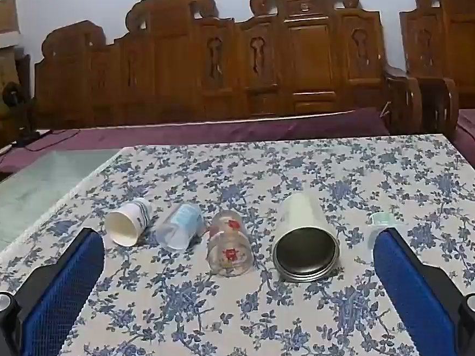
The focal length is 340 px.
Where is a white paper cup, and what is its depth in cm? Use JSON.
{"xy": [128, 222], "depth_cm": 54.5}
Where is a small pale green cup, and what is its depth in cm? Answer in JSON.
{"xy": [382, 220], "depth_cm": 45.6}
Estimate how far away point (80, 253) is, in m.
0.09
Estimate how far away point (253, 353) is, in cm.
32.9
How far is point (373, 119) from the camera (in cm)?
132.5
